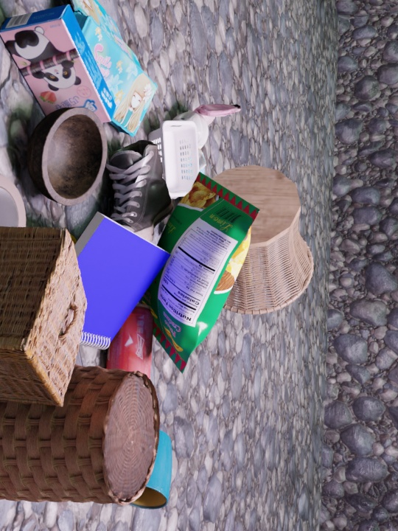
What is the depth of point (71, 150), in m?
0.82
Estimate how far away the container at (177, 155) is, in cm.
118.0
